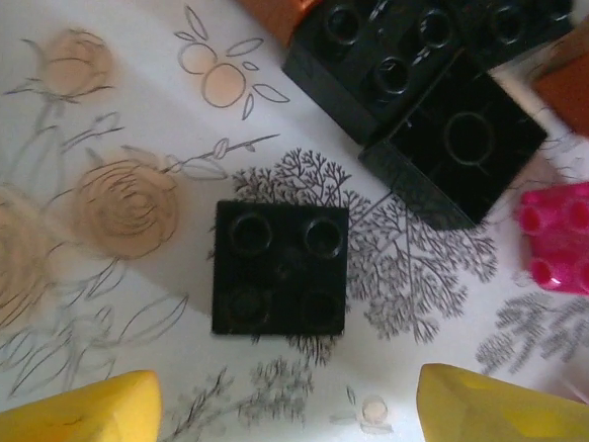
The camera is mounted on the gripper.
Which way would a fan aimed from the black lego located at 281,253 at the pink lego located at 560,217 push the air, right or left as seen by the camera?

right

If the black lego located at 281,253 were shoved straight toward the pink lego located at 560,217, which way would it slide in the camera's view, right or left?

right

